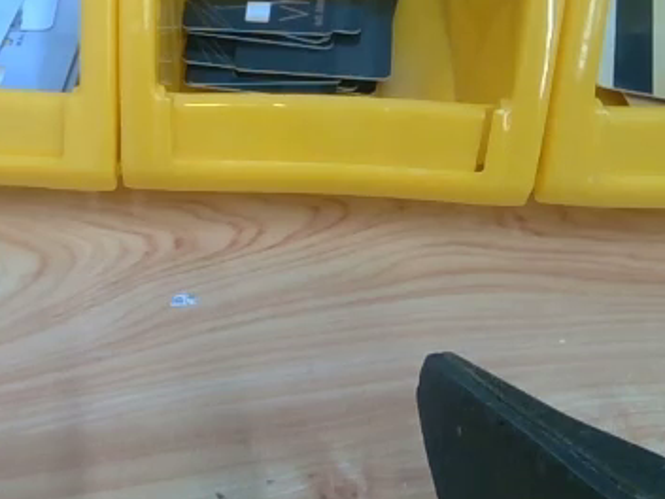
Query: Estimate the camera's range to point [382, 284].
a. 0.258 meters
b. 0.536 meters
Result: a. 0.258 meters
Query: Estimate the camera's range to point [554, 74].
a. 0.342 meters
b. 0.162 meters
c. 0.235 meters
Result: c. 0.235 meters
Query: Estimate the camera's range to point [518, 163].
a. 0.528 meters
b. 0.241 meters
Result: b. 0.241 meters
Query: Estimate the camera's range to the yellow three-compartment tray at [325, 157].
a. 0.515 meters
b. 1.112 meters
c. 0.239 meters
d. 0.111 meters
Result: c. 0.239 meters
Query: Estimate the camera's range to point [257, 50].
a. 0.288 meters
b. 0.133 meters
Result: a. 0.288 meters
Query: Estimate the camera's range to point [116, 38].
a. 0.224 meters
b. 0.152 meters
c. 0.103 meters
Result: a. 0.224 meters
